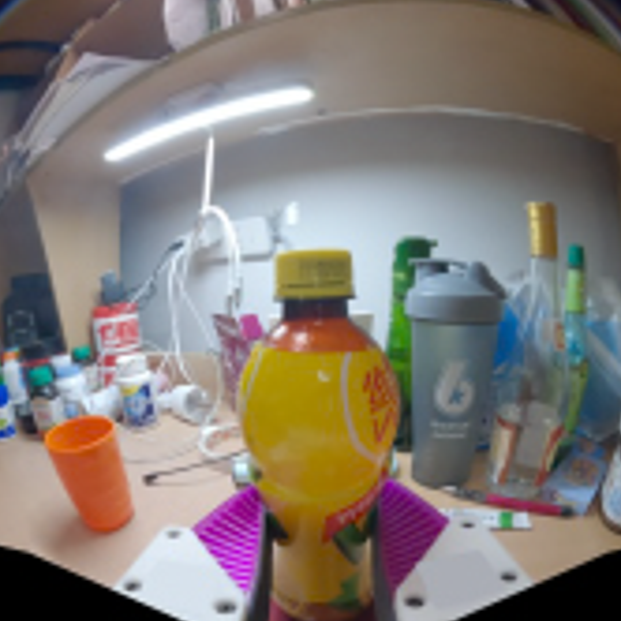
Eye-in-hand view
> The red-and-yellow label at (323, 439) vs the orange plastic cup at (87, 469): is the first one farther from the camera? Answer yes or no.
No.
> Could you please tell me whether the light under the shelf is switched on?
Yes, it is on.
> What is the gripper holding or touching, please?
A yellow-labelled drink bottle
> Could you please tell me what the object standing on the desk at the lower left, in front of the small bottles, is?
It is an orange plastic cup.
